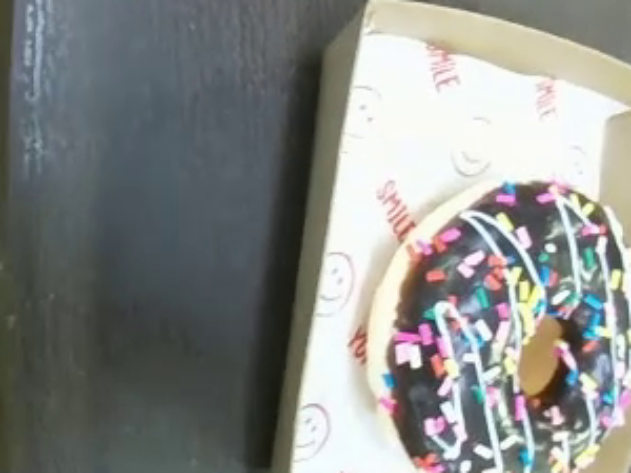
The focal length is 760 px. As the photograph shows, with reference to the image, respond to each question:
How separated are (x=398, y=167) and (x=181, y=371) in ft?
0.254

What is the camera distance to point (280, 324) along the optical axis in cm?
20.6

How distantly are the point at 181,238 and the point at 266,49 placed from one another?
0.053 meters

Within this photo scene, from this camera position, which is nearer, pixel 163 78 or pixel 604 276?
pixel 163 78

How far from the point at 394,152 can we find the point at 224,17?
5.4cm

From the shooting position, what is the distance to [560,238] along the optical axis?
197mm

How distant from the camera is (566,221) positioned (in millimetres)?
199

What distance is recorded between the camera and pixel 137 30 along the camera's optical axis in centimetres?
17.6

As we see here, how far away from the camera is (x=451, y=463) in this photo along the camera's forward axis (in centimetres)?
18.5

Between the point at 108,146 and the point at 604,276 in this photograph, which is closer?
the point at 108,146

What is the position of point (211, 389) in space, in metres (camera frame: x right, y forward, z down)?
(-0.028, 0.201, 0.041)

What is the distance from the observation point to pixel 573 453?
200 millimetres

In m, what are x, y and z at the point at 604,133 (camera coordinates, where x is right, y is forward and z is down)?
(0.091, 0.227, -0.033)

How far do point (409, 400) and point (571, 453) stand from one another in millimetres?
54

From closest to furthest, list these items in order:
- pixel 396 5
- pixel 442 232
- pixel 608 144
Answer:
pixel 396 5, pixel 442 232, pixel 608 144

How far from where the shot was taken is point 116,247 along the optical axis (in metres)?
0.182

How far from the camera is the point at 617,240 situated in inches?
8.08
